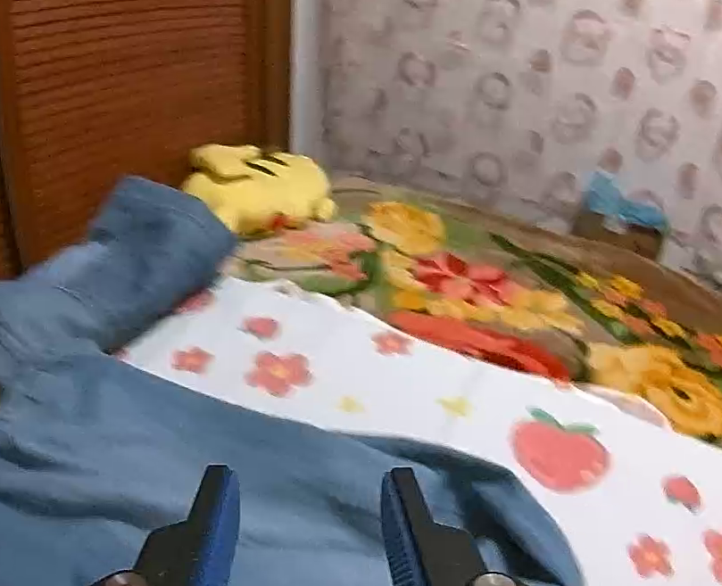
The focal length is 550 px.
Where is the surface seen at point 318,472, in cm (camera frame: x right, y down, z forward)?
(-2.4, 10.5, 31.9)

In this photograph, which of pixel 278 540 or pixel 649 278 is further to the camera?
pixel 649 278

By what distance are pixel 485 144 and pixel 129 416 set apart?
77.33 inches

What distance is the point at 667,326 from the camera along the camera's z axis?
1.099m

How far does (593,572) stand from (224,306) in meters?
0.408

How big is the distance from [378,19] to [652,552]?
7.174 ft

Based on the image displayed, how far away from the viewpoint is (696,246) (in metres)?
1.793

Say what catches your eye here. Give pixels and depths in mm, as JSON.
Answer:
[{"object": "pants", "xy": [99, 466], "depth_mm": 304}, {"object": "yellow plush toy", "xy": [260, 181], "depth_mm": 1216}, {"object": "flowered blanket", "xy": [536, 306], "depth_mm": 1092}]

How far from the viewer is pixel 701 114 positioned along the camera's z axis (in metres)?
1.638

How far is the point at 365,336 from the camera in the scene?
519 mm

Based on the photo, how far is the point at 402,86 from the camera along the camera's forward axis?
2.164 meters

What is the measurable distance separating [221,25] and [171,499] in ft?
3.954

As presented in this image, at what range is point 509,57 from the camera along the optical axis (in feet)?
6.266

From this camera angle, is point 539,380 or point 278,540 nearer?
point 278,540

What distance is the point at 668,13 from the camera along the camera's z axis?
61.70 inches

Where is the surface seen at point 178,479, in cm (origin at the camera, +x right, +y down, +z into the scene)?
(-10.7, 10.9, 30.8)

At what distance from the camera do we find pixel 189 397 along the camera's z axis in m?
0.365

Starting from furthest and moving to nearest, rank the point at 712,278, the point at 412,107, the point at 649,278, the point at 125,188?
1. the point at 412,107
2. the point at 712,278
3. the point at 649,278
4. the point at 125,188
